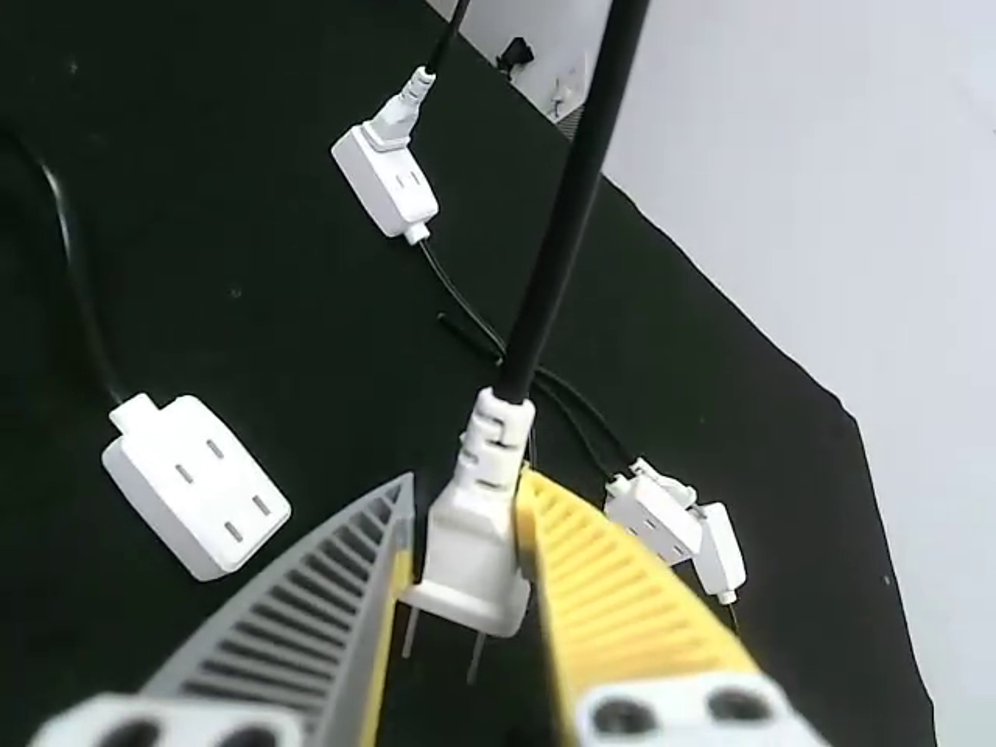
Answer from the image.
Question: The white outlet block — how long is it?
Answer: about 2.3 in

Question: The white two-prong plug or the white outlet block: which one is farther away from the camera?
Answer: the white outlet block

